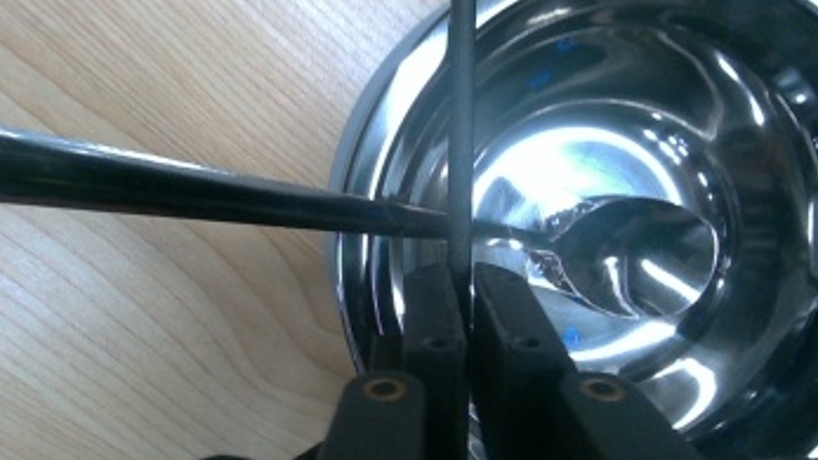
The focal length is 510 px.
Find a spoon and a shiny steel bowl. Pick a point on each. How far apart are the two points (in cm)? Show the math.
Spoon: at (625, 248), depth ≈ 14.2 cm
Shiny steel bowl: at (717, 104), depth ≈ 13.3 cm
Difference across the image ≈ 4.2 cm
Depth difference = 14.2 − 13.3 = 0.9 cm
Straight-line distance = √(difference across the image² + depth difference²) = √(4.2² + 0.9²) = 4.3 cm
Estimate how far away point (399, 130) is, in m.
0.099
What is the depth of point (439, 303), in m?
0.087
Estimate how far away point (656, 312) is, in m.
0.148
